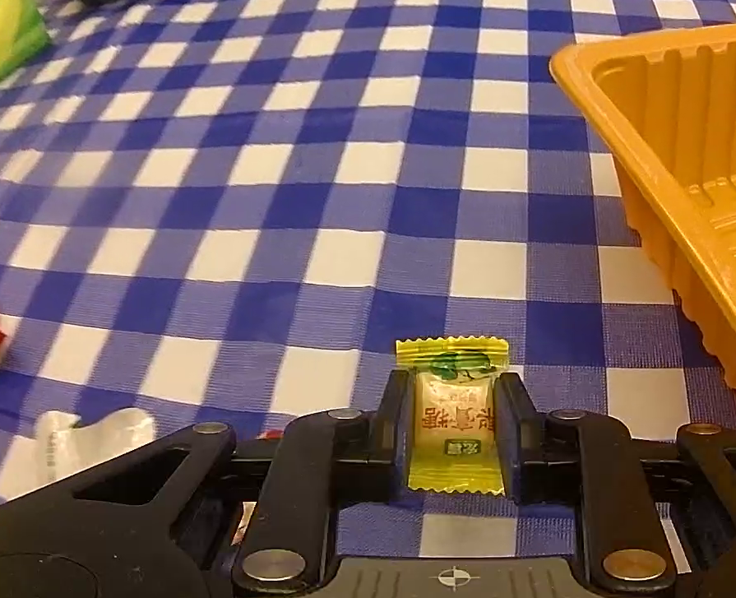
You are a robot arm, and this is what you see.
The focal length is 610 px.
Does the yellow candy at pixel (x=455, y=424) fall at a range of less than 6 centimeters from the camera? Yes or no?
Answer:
No.
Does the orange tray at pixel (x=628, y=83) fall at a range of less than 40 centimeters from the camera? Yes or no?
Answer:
Yes.
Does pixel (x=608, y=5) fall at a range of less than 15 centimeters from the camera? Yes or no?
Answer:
No.
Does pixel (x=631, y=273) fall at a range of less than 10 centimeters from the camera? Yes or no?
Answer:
No.
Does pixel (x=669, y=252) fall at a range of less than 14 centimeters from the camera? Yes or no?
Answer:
No.
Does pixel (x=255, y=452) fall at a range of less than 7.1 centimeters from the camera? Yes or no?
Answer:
No.
